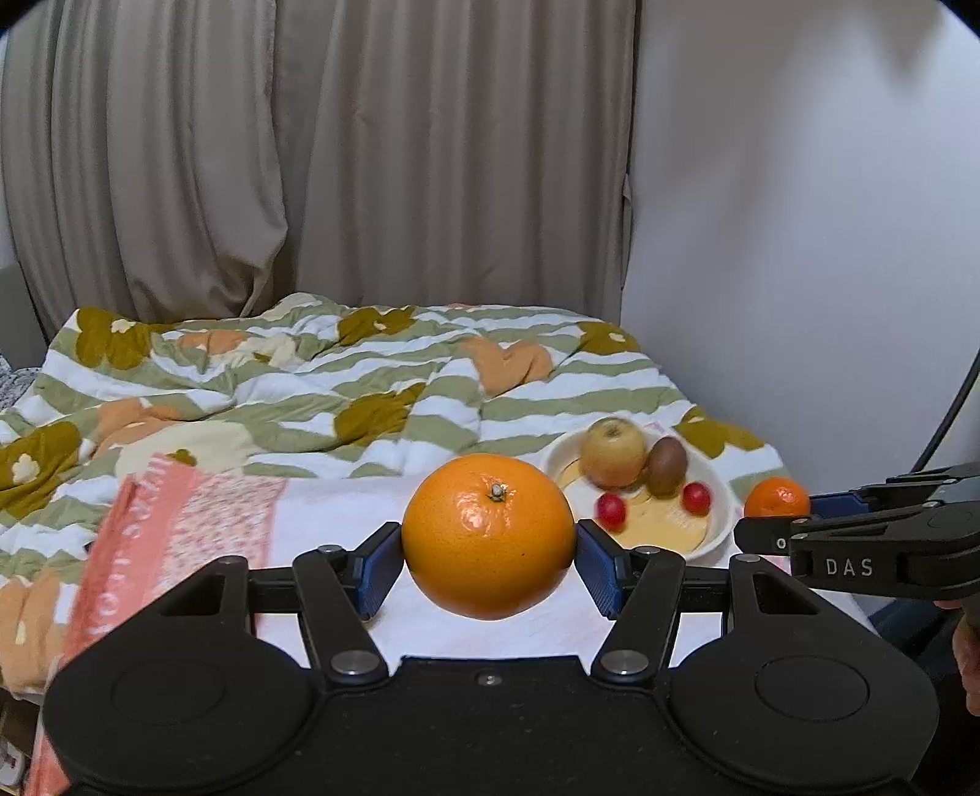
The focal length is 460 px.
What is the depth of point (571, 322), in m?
1.314
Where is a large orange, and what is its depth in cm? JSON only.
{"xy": [488, 529], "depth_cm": 12.7}
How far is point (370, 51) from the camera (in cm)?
97.1
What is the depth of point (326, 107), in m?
1.024
